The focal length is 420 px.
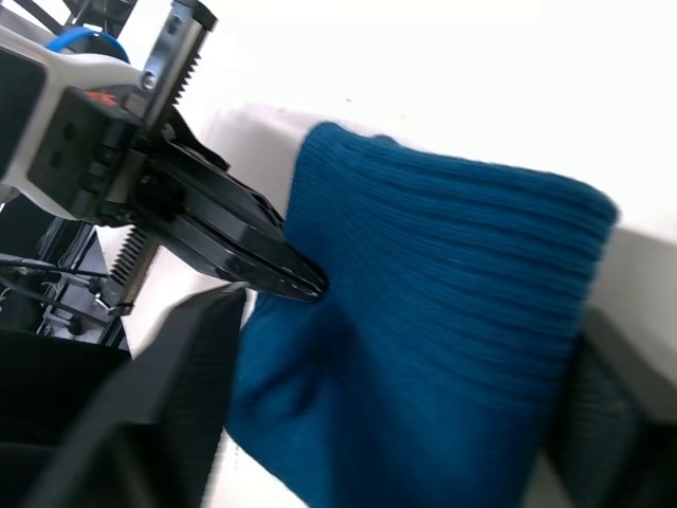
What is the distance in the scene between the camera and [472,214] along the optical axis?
2.80 inches

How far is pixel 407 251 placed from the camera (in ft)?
0.277

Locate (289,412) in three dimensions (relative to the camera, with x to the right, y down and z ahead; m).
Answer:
(-0.014, 0.043, 0.112)

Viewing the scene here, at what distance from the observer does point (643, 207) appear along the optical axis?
8.6 cm

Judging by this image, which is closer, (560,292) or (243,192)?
(560,292)

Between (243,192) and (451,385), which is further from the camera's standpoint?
(243,192)

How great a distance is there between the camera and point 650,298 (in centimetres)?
8.0

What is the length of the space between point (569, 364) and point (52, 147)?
0.145m

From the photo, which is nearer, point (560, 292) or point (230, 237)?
point (560, 292)

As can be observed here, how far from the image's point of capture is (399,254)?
8.7 cm

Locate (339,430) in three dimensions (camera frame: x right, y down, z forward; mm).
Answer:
(0, 42, 99)

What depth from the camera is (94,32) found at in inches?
6.69

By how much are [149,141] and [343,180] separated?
7.4 cm

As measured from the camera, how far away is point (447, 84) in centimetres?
13.3

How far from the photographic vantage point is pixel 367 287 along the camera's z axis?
0.332ft

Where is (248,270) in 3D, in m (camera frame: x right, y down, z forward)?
(-0.028, 0.005, 0.125)

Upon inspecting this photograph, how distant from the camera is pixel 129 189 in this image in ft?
0.458

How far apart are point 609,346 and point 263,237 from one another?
0.298 ft

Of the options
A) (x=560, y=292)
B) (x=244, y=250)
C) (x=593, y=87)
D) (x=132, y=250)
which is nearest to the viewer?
(x=560, y=292)

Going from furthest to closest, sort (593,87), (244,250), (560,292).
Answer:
(244,250) → (593,87) → (560,292)

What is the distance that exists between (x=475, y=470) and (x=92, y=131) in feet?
0.446

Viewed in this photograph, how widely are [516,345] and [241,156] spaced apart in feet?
0.568

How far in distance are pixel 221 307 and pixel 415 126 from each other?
8.9cm
